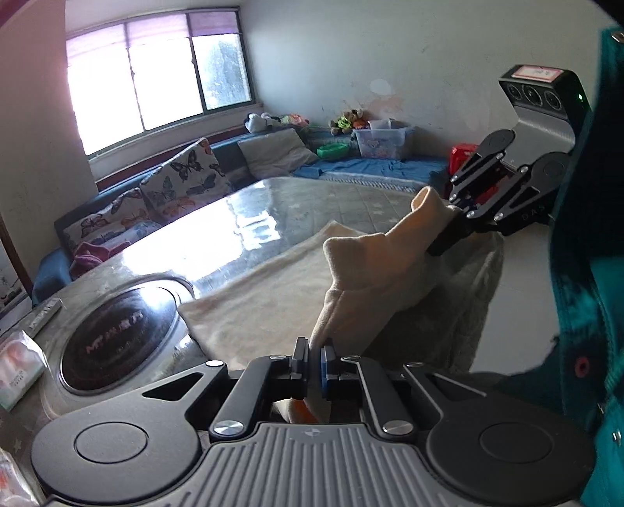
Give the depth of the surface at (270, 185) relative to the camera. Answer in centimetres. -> I'd say 80.6 centimetres.
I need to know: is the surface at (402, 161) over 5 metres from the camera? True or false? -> False
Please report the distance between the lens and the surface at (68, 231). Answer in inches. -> That's 52.6 inches.
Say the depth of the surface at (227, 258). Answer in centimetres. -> 46.3 centimetres or so.
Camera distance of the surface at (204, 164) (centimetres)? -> Depth: 190.5 centimetres.
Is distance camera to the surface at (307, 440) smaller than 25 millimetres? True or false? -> False
